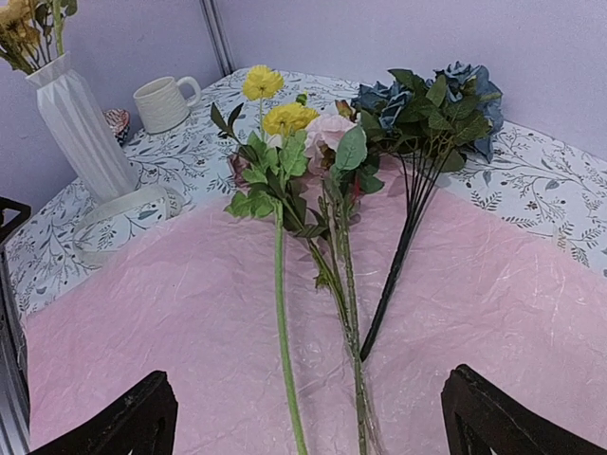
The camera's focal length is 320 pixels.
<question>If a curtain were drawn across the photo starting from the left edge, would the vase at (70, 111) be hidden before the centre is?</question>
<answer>Yes</answer>
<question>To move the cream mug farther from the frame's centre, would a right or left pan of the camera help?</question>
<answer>Right</answer>
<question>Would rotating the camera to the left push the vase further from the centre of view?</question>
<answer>No</answer>
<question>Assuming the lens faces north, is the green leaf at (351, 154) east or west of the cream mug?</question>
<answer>East</answer>
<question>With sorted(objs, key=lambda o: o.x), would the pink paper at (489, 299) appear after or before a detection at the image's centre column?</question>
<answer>After</answer>
